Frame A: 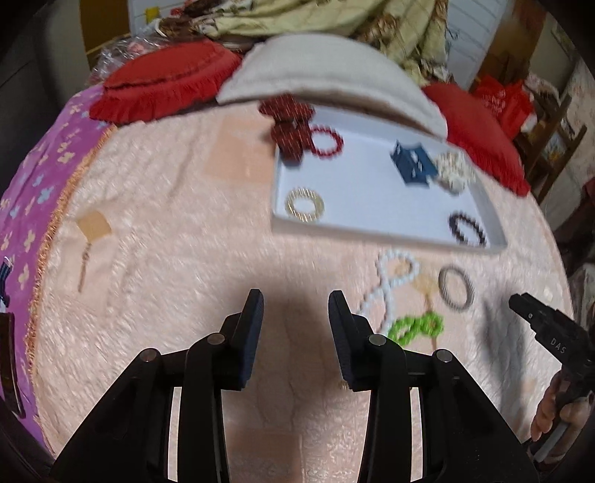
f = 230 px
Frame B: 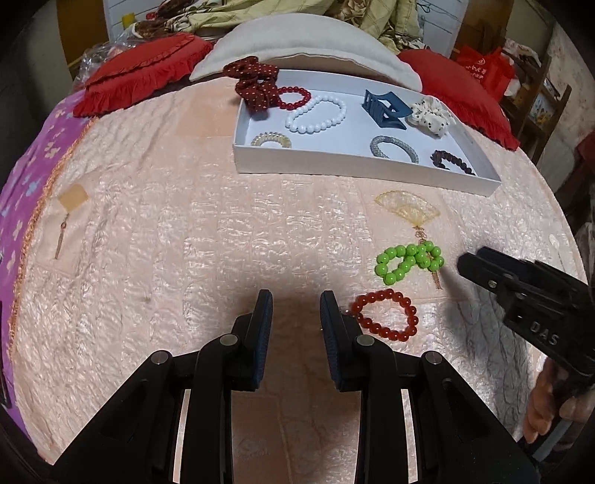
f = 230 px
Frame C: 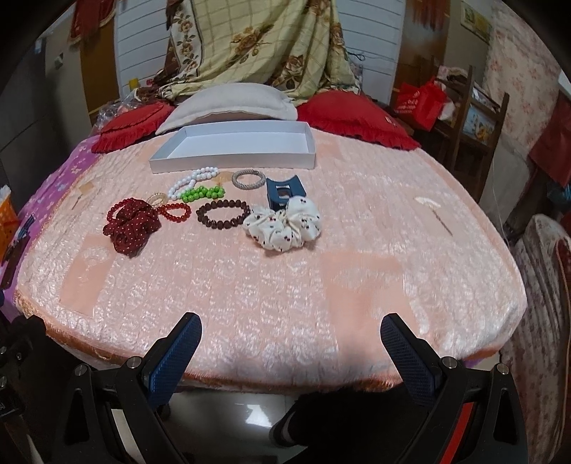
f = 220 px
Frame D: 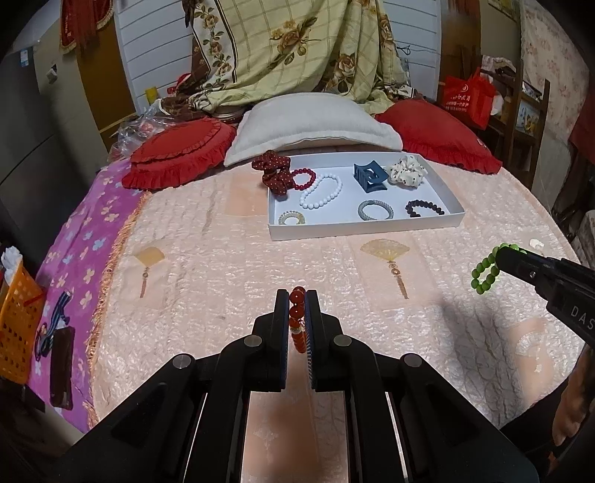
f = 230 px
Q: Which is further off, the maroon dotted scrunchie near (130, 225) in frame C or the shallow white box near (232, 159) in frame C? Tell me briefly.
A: I'd go with the shallow white box.
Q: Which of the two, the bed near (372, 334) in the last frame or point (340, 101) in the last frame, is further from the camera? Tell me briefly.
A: I think point (340, 101) in the last frame.
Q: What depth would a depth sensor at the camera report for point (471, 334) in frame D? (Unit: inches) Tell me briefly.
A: Approximately 8.4 in.
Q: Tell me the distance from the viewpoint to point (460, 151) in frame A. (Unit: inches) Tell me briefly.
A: Depth: 12.7 in.
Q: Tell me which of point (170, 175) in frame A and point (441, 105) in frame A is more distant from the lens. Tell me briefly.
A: point (441, 105) in frame A
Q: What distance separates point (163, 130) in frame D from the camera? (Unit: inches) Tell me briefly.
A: About 22.0 in from the camera.
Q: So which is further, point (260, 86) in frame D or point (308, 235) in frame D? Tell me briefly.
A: That would be point (260, 86) in frame D.
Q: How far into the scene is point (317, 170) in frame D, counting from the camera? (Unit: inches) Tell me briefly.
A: Approximately 18.7 in.
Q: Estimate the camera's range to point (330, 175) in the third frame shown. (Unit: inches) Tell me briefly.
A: The depth is 15.0 in.
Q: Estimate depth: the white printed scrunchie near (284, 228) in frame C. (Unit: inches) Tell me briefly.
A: Maybe 9.6 in.
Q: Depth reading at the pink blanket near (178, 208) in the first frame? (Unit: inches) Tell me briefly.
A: The depth is 8.9 in.
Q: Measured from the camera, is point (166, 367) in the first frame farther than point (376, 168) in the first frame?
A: No
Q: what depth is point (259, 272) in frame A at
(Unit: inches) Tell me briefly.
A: About 8.0 in from the camera.
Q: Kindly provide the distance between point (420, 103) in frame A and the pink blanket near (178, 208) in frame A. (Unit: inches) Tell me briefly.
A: Roughly 16.9 in.
